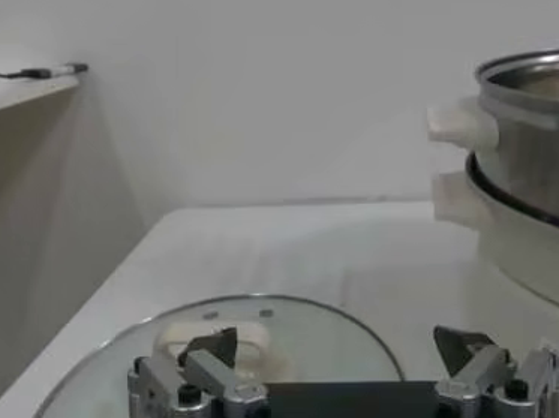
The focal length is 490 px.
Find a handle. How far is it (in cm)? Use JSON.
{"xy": [462, 125], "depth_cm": 33.6}
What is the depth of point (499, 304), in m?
0.364
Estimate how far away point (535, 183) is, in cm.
30.1
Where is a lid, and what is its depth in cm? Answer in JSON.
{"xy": [304, 342], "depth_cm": 43.6}
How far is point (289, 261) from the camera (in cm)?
58.0
